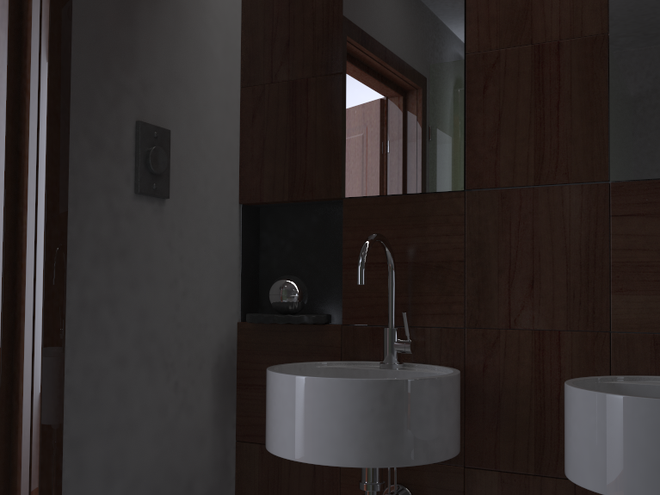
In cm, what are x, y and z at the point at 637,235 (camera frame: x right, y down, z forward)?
(64, -2, 160)

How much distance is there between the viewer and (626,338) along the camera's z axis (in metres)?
1.60

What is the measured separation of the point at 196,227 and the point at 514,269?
2.53ft

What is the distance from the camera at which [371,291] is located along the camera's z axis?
187 centimetres

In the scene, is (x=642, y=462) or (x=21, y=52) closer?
(x=642, y=462)

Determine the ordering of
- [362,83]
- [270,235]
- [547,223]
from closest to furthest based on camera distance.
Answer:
[547,223]
[362,83]
[270,235]

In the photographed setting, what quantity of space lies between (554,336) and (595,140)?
0.43 m

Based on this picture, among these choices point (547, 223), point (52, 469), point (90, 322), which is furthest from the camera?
point (547, 223)

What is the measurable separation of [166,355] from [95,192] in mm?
428

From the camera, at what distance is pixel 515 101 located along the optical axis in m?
1.74

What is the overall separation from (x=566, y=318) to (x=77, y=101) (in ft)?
3.69

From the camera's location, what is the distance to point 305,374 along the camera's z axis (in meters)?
1.78

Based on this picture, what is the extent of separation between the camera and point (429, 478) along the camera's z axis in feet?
5.80

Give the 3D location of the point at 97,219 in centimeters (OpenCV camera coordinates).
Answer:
(-49, -6, 160)

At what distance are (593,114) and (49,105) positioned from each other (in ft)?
3.69

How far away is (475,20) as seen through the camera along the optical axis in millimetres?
1793

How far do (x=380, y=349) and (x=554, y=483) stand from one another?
49 centimetres

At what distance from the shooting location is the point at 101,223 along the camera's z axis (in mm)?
1606

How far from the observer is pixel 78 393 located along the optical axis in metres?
1.53

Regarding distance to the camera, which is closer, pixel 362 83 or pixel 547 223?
pixel 547 223

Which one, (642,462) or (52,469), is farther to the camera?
(52,469)

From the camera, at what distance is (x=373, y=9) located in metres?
1.91

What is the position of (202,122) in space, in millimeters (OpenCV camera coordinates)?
(-321, -314, 1930)
